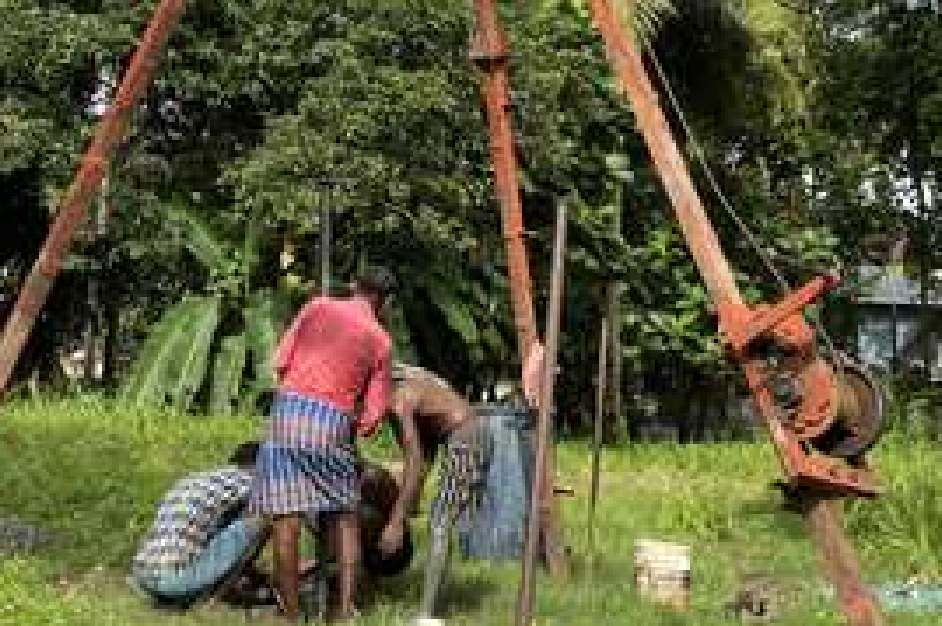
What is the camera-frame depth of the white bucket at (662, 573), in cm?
793.0
